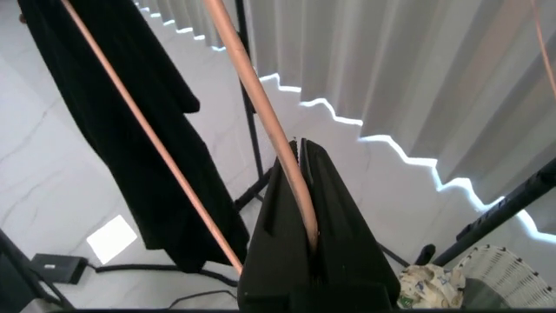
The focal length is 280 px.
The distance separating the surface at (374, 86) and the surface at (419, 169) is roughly 45 centimetres.
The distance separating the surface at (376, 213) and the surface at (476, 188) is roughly 45 centimetres.
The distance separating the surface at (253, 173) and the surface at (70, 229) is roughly 83 centimetres.
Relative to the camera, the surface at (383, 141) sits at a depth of 144 centimetres.
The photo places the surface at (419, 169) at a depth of 133 centimetres.
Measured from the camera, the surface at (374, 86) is 126 centimetres away.
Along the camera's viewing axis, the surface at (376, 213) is 121 centimetres out.
